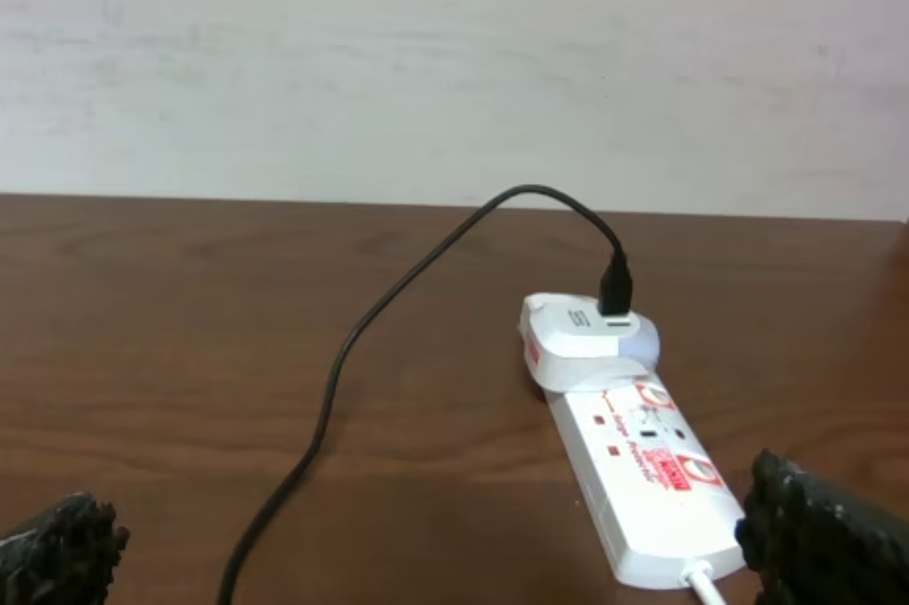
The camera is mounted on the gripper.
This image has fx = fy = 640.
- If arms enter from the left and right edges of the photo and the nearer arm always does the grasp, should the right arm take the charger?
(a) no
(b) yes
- b
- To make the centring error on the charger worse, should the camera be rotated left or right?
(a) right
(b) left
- b
